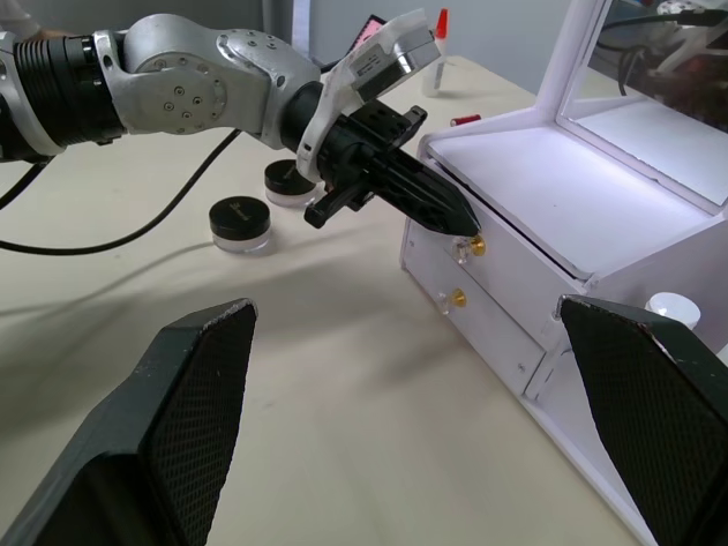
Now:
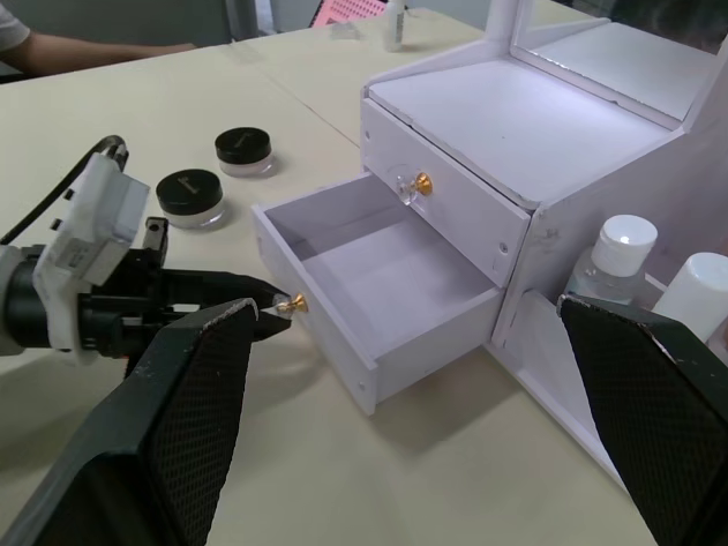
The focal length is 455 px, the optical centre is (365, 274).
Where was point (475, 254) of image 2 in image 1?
[521, 313]
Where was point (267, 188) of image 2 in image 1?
hidden
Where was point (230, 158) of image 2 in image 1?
[277, 188]
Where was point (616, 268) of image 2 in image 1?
hidden
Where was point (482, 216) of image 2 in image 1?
[533, 279]
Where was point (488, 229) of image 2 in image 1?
[538, 292]
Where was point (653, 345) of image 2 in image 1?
on the gripper
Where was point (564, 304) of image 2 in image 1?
on the gripper
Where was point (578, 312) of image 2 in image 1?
on the gripper
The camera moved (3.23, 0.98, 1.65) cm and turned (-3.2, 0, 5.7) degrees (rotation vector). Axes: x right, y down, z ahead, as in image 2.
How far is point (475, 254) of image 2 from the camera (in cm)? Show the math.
Same point in image 1: (521, 313)
Lens distortion: small
Without the rotation = (521, 313) rotated by (3.2, 0, -5.7) degrees = (522, 272)
Shift in x = 522 - 475 = 47 px
Pixels from centre = 522 - 365 = 157 px
Depth = (focal length * move right - pixels from centre * move ahead) / shift = (455 * 3.23 - 157 * 1.65) / 47 = (1469.65 - 259.05) / 47 = 1210.6 / 47 = 25.8 cm
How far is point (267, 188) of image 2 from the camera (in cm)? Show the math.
Same point in image 1: hidden, so can't triangulate
Depth by eye ~ 43.8 cm
